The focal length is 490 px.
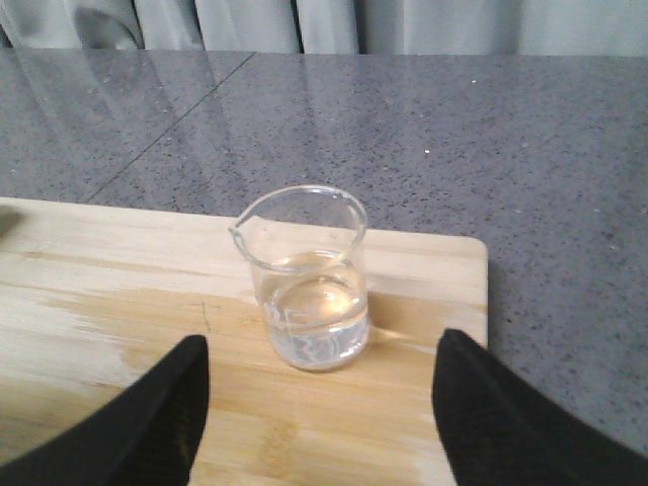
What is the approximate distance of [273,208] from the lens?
0.634 ft

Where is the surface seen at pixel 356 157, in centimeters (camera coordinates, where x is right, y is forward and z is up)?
(2.1, 36.5, 5.5)

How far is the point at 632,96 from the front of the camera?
395 mm

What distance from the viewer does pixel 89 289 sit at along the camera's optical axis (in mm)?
253

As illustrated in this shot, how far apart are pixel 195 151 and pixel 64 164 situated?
4.18 inches

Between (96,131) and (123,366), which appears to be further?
(96,131)

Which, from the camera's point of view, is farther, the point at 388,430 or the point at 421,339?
the point at 421,339

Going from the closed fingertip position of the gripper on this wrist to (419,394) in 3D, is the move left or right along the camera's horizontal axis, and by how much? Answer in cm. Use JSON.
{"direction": "right", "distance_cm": 3.4}

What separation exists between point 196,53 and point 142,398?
22.27 inches

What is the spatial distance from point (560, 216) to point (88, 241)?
0.271 meters

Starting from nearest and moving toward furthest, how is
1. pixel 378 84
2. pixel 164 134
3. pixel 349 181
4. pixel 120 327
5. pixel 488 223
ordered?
pixel 120 327 → pixel 488 223 → pixel 349 181 → pixel 164 134 → pixel 378 84

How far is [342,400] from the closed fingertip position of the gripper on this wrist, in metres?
0.078

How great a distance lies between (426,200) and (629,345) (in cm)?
13.7

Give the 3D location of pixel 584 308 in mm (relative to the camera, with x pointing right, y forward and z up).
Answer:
(121, 235, -36)

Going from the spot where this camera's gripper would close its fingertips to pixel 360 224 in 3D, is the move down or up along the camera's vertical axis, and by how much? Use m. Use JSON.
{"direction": "up", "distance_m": 0.035}

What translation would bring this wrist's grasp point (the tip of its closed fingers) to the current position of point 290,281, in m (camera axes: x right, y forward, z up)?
(-0.014, 0.052, 0.015)

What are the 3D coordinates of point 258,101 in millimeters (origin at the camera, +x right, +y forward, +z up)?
(-64, 461, 121)

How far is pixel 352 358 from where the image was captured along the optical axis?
7.96 inches

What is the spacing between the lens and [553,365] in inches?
8.37

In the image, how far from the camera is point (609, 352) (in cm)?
21.5

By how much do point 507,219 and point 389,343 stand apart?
0.129m

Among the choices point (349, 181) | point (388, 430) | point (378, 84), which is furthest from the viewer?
point (378, 84)

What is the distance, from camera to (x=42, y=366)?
0.707 ft

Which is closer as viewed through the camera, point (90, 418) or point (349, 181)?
point (90, 418)

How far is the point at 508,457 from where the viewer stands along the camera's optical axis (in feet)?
0.256

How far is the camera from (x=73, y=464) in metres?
0.066

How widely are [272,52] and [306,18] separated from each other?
0.055 meters
